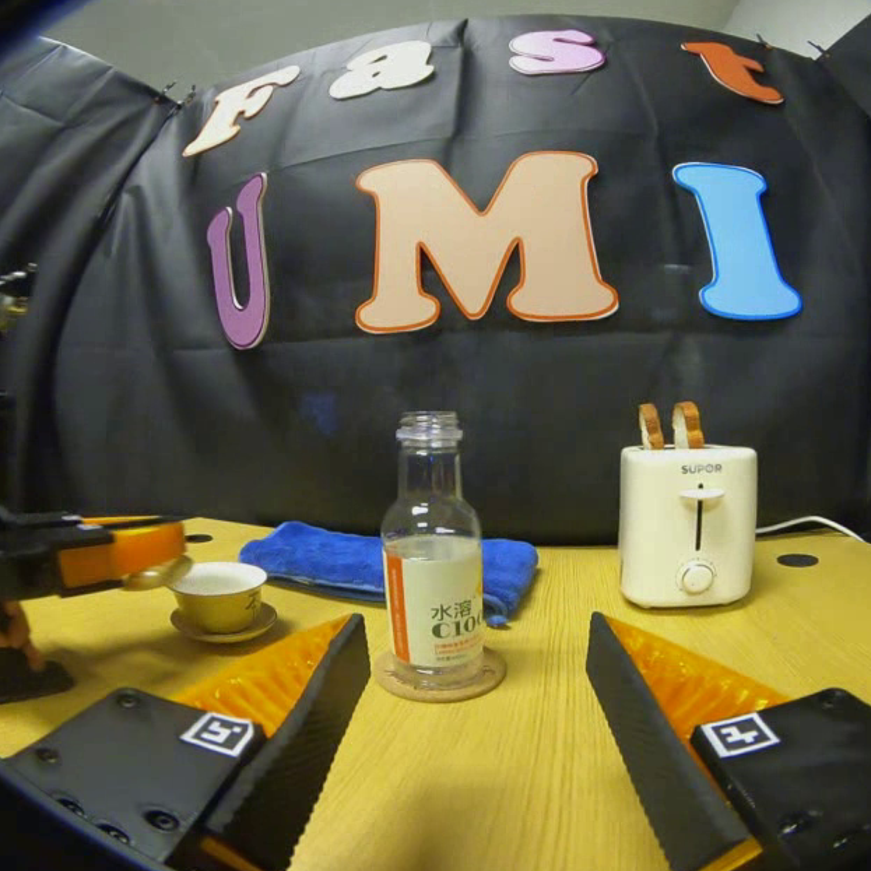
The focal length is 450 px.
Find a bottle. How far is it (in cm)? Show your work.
Pixel: (434, 522)
Edges: (383, 553), (479, 547)
Size in pixels = sqrt((479 - 383)^2 + (553 - 547)^2) = 96 px
Real size: about 6.1 cm
Depth = focal length * real size / size in pixels = 450 * 6.1 / 96 = 28.6 cm
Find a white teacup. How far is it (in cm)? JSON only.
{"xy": [216, 592], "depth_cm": 28.4}
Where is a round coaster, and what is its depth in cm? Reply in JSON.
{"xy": [490, 680], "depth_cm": 27.9}
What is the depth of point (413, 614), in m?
0.26
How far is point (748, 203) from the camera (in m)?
0.54
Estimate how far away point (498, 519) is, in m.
0.66
